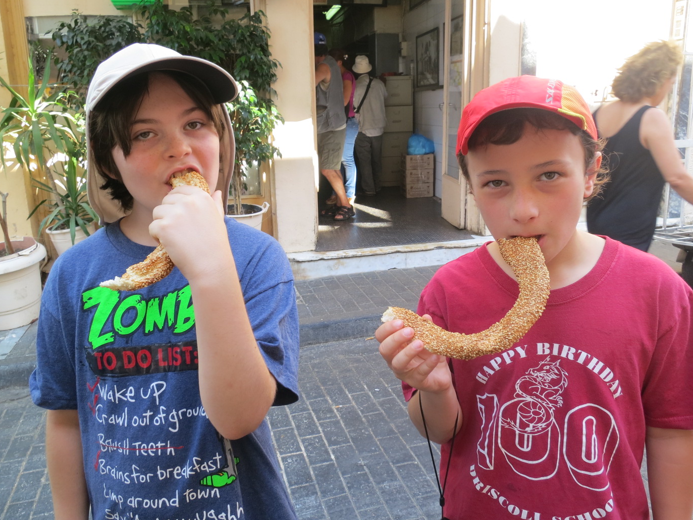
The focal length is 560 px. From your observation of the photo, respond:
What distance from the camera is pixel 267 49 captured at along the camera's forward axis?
624cm

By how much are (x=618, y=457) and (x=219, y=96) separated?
4.51ft

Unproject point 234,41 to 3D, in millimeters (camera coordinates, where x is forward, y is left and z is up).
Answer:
(6000, 1205, 2355)

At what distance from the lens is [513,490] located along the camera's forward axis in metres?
1.41

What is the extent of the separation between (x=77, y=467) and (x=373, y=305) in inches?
174

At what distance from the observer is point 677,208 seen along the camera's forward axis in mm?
7631

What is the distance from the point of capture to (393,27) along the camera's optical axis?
1145cm

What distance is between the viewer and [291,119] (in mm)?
6648

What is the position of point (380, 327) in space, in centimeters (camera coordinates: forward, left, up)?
(128, -8, -15)

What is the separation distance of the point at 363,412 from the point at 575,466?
277cm

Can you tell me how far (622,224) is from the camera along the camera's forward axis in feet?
11.5

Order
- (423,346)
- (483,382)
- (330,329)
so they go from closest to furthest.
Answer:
(423,346) < (483,382) < (330,329)

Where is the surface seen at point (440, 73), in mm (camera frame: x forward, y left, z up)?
(9530, -1582, 3151)

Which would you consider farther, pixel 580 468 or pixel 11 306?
pixel 11 306

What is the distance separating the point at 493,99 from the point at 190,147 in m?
0.73

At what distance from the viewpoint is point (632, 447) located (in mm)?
1407

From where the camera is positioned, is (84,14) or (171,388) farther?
(84,14)

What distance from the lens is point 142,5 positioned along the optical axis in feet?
19.3

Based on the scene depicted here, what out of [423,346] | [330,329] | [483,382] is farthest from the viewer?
[330,329]

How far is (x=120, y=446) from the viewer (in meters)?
1.34

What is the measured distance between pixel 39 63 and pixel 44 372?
5.81m

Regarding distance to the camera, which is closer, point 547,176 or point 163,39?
point 547,176

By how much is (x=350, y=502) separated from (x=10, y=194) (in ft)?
16.5
